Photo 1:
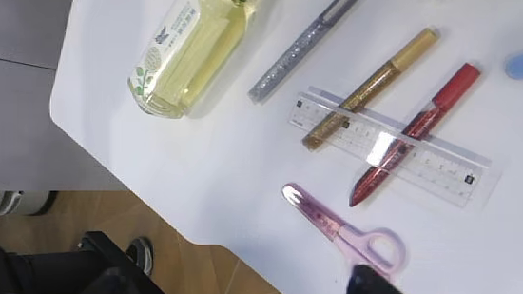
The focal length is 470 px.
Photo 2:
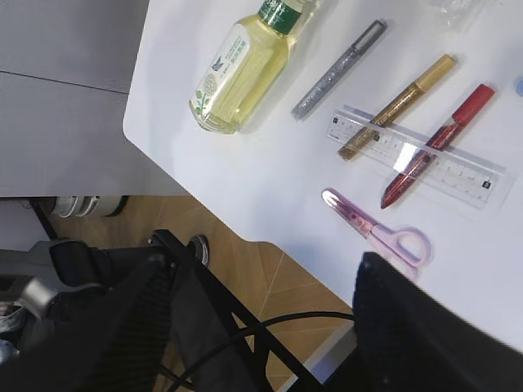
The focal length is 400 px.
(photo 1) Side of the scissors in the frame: right.
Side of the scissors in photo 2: right.
